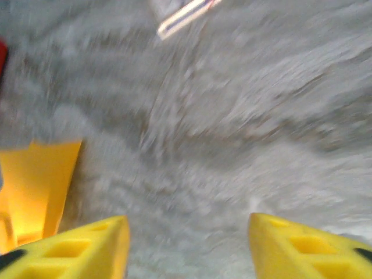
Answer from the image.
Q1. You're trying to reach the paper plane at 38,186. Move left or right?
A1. left

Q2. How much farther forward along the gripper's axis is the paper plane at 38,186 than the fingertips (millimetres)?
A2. 138

